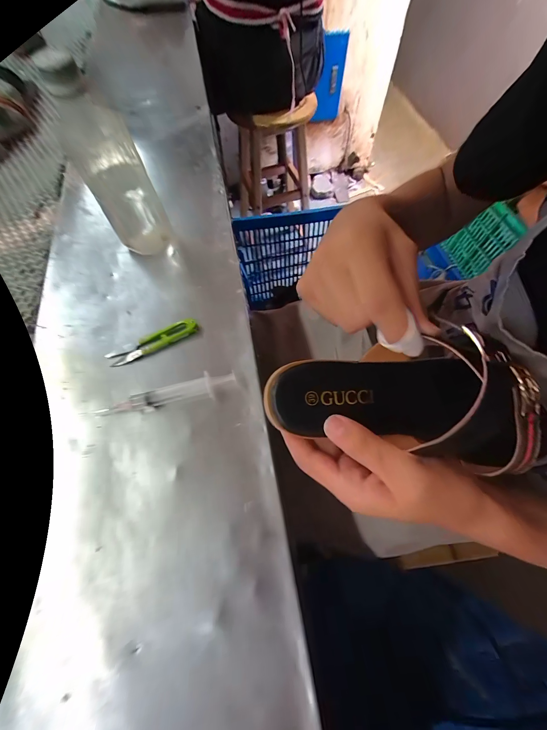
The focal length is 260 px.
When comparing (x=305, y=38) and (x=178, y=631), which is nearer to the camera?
(x=178, y=631)

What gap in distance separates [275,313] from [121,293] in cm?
23.2

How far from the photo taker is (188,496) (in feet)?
0.773

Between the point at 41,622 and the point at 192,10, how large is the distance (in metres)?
1.167

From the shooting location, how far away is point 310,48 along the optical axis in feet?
2.238

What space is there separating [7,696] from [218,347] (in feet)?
0.999

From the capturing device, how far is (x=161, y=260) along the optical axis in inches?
14.09

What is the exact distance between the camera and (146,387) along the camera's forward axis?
279 millimetres

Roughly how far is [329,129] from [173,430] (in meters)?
1.690

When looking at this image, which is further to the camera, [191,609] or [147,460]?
[147,460]

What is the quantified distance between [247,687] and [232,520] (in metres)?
0.105

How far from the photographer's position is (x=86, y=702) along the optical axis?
7.20 inches

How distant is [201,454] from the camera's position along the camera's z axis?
0.250 meters

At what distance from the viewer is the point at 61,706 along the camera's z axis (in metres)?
0.183

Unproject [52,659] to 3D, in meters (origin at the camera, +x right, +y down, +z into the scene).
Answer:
(-0.163, 0.217, 0.192)

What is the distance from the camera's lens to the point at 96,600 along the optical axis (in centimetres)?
20.5

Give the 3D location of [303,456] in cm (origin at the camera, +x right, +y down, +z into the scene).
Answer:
(2.2, 6.7, 19.0)

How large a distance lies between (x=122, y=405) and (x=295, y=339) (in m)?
0.292

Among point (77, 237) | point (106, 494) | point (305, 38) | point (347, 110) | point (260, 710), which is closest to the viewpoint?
point (260, 710)

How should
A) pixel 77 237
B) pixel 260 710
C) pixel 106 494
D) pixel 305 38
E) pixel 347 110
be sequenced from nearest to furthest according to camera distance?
pixel 260 710 → pixel 106 494 → pixel 77 237 → pixel 305 38 → pixel 347 110

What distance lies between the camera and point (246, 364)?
0.284 m

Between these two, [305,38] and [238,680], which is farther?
[305,38]

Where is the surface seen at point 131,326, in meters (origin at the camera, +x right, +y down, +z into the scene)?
(-0.170, -0.046, 0.310)
